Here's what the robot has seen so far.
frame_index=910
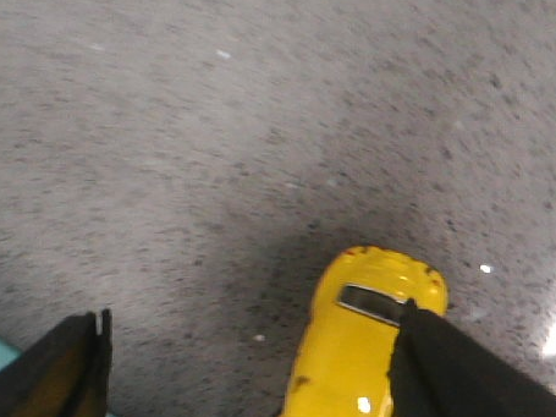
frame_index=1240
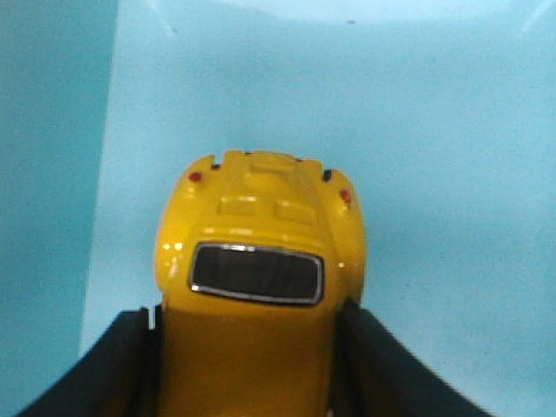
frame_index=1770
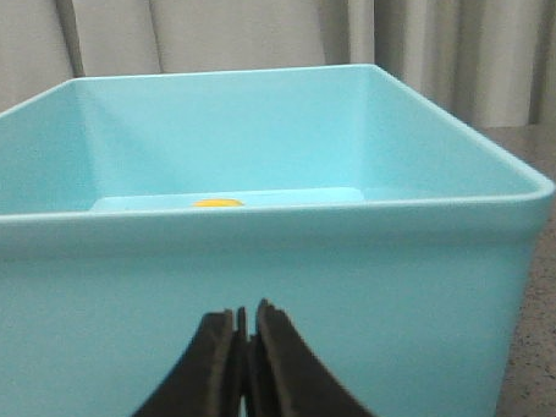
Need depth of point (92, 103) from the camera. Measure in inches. Estimated at 18.5 inches.
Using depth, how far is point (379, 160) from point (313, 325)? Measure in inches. I'd say 9.7 inches.
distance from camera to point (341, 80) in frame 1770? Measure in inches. Approximately 18.5 inches.
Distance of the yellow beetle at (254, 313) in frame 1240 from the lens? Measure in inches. About 4.4 inches from the camera.
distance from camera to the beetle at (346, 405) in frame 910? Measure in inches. Looks like 7.9 inches.
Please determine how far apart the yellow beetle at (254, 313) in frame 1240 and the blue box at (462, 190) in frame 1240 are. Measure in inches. Looks like 7.3 inches.
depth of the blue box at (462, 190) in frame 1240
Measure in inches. 10.7 inches.
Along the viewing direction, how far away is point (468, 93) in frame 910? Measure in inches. About 9.7 inches from the camera.
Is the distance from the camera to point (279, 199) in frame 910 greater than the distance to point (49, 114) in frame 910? No
